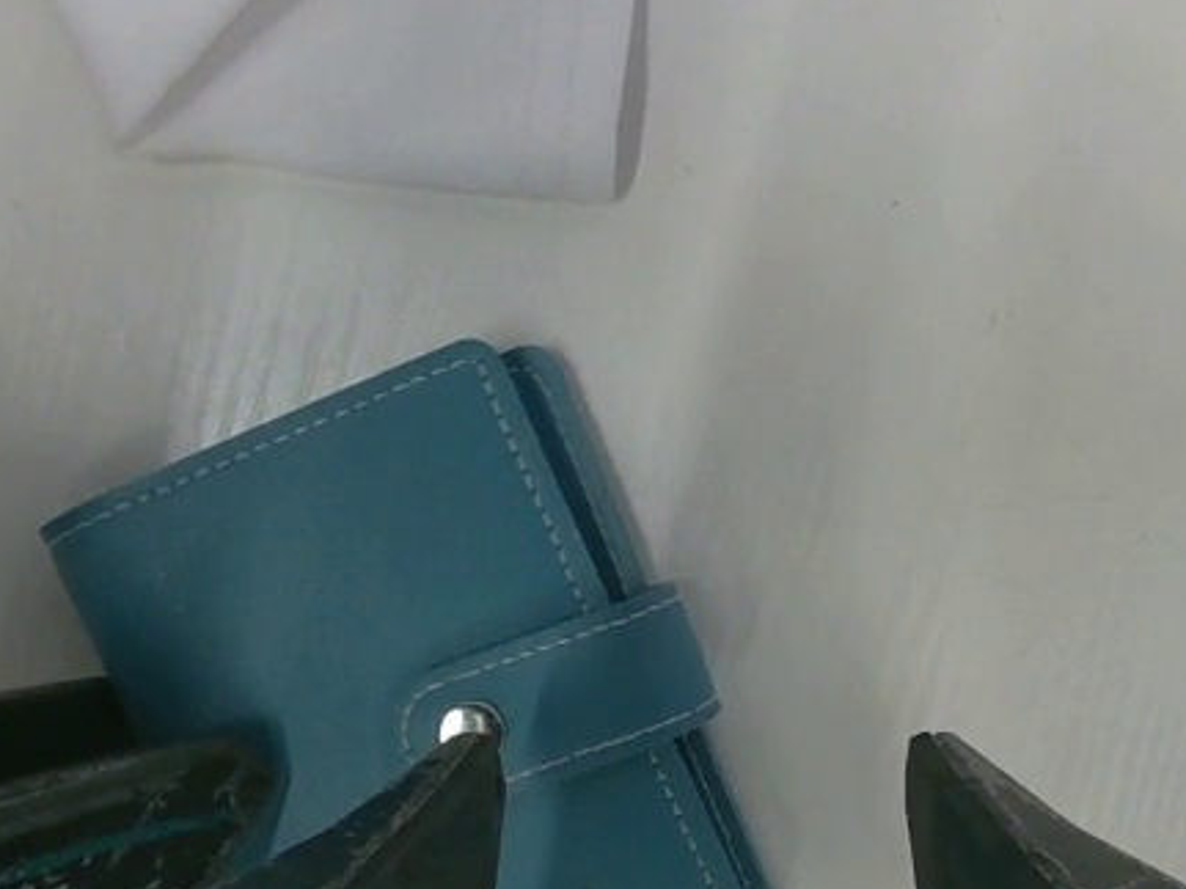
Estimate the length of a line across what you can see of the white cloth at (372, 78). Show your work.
True size ≈ 7.5 cm
Opposite edges: (94, 78), (623, 78)
Apparent size = 623 − 94 = 529 px
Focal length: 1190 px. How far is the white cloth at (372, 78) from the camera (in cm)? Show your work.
Depth = focal length × true size ÷ apparent size = 1190 × 7.5 ÷ 529 = 16.9 cm
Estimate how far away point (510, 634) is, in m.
0.17
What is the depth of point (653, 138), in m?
0.18
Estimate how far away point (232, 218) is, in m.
0.18
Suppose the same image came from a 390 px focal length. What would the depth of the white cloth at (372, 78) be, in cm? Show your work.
Depth = focal length × true size ÷ apparent size = 390 × 7.5 ÷ 529 = 5.5 cm
